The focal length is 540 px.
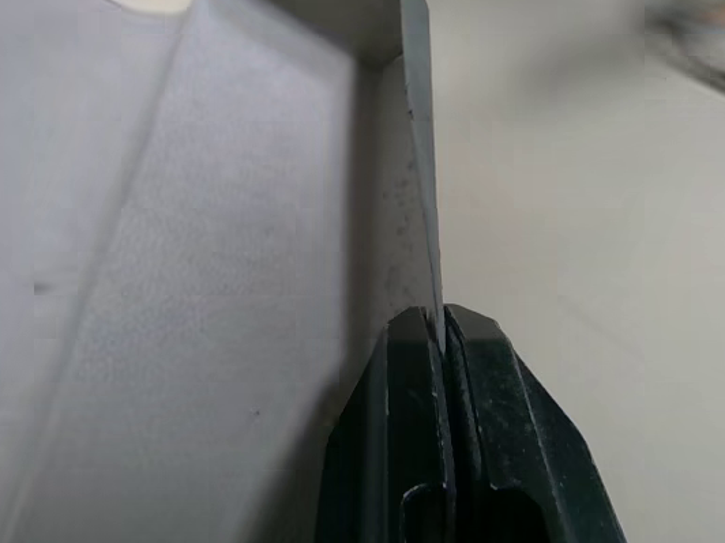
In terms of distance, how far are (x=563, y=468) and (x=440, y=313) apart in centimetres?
3.0

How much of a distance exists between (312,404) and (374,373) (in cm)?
2.6

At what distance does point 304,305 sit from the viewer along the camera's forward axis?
104mm

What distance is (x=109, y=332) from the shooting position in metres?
0.091

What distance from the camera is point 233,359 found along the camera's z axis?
94mm

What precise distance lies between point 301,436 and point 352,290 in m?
0.031

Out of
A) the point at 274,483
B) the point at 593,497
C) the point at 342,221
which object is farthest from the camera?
the point at 342,221

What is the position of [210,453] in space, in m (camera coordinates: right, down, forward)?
(-0.023, 0.028, 0.084)

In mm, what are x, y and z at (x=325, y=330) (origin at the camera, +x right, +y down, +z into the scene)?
(-7, 11, 102)

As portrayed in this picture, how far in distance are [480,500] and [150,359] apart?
0.191ft

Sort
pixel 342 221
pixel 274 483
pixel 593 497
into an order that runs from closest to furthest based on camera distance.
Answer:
pixel 593 497 → pixel 274 483 → pixel 342 221

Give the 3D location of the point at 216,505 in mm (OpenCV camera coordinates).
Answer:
(-22, 35, 80)

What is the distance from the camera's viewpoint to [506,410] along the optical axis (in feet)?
0.210

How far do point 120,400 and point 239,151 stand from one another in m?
0.061

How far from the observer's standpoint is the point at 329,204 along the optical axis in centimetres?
12.0

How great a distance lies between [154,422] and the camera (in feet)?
0.277

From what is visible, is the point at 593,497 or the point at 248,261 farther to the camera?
the point at 248,261

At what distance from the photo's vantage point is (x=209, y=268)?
0.338 ft

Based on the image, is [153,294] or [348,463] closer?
[348,463]

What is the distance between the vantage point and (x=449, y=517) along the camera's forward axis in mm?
58

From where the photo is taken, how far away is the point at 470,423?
62 mm

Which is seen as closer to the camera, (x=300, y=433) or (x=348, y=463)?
(x=348, y=463)

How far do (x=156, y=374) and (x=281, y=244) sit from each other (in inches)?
1.41
